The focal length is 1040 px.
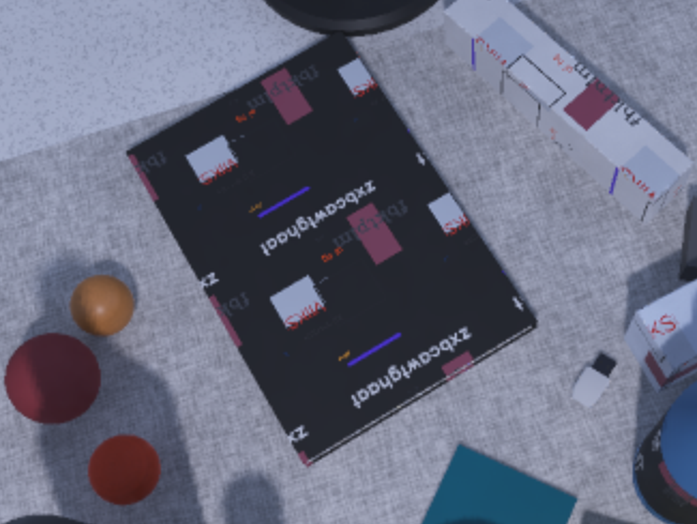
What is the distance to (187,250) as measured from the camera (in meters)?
0.690

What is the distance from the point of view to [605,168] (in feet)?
2.160

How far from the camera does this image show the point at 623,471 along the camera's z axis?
0.619 m

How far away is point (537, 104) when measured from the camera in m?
0.676

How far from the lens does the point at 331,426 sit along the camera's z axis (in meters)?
0.637

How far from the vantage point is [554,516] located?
61.1 centimetres

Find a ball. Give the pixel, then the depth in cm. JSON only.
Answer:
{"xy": [101, 306], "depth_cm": 66.0}

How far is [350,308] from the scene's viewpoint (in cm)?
66.1
